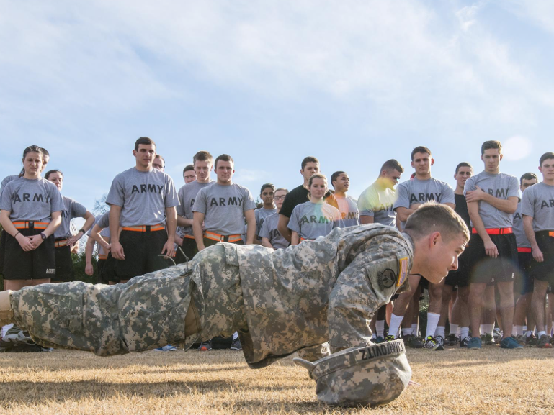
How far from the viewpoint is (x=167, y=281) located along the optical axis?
289 centimetres

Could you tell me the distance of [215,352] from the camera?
6.23m

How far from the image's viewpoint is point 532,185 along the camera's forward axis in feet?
25.9

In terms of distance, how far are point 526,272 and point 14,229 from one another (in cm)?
612

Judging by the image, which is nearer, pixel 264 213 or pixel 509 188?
pixel 509 188

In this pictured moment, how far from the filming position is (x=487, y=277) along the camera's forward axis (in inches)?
291

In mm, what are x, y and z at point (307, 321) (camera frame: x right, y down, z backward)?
(141, 507, -2845)

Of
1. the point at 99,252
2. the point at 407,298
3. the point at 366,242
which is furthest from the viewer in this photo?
the point at 99,252

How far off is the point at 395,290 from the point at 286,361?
2.07 meters

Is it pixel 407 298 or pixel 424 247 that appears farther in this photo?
pixel 407 298

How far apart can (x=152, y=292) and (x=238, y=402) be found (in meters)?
0.80

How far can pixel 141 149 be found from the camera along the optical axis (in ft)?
23.5

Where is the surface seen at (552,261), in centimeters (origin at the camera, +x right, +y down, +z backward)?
(340, 67, -761)

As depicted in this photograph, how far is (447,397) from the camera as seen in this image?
7.69 ft

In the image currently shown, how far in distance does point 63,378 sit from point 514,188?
601 cm

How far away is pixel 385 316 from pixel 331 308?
18.1 ft

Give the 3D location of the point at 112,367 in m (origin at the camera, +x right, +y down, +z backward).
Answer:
(-0.98, 0.96, -3.99)

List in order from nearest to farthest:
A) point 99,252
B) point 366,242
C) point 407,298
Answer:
point 366,242 < point 407,298 < point 99,252

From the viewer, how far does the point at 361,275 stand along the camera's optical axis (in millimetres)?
2492

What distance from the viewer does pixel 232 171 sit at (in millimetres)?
7615

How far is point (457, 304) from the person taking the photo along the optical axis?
25.9ft

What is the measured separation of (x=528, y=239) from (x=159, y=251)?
4468 mm
